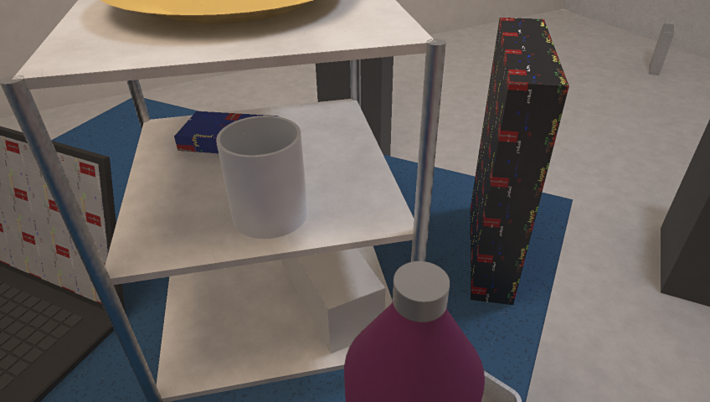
**Question:** I'm wondering how far the mug seen at (264, 177) is from the box seen at (337, 294).
**Answer:** Roughly 186 mm.

**Question:** How far away does the box seen at (337, 294) sit from the point where this was shot?
**Answer:** Roughly 565 mm.

**Question:** What is the distance between the spot at pixel (172, 309) and the spot at pixel (373, 367), measured point to point?
**Answer:** Roughly 441 mm.

**Question:** how far away is the mug seen at (264, 177) from the camera in this shot
**Answer:** Roughly 440 mm.

**Question:** which is deeper the spot at pixel (117, 205) or the spot at pixel (375, 259)
**Answer:** The spot at pixel (117, 205).

**Question:** What's the depth of the spot at pixel (373, 367) in this frame?
**Answer:** Roughly 291 mm.

